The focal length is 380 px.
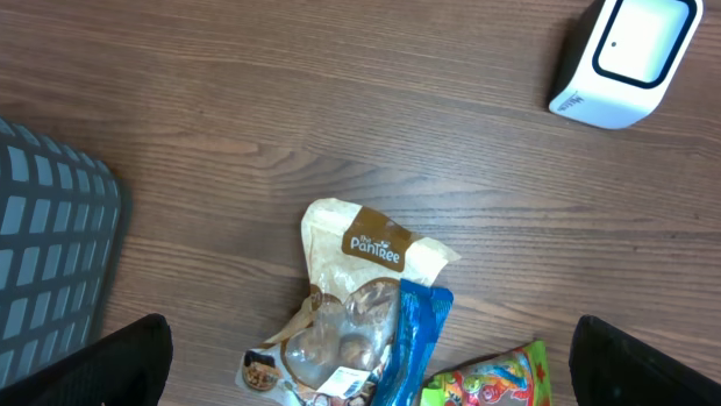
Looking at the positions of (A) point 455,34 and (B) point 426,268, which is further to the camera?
(A) point 455,34

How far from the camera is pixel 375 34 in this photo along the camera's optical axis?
42.7 cm

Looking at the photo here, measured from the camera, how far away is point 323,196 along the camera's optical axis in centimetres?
41.4

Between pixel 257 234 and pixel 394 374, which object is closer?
pixel 394 374

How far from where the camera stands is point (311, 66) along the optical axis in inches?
16.66

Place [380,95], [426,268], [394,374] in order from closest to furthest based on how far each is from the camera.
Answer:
[394,374] → [426,268] → [380,95]

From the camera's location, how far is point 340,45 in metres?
0.425

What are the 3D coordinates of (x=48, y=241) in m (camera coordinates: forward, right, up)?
(0.277, -0.229, -0.028)

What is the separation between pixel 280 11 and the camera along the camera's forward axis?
16.83 inches

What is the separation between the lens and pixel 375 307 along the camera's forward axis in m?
0.365

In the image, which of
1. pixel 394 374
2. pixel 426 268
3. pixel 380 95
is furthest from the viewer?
pixel 380 95

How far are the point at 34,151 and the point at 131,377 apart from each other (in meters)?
0.263

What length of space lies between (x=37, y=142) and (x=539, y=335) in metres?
0.486

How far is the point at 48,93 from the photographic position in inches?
16.49

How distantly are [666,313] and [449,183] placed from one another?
0.280 metres

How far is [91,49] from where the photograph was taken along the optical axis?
1.387ft

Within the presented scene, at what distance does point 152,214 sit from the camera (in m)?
0.410

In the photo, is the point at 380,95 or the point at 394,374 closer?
the point at 394,374

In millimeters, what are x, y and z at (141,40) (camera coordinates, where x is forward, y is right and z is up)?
(424, -246, 183)

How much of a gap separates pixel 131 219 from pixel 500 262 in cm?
40.4

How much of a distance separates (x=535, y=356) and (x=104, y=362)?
419 mm

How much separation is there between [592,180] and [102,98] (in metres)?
0.553

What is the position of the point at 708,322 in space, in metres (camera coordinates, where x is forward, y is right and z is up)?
(0.407, 0.385, -0.132)
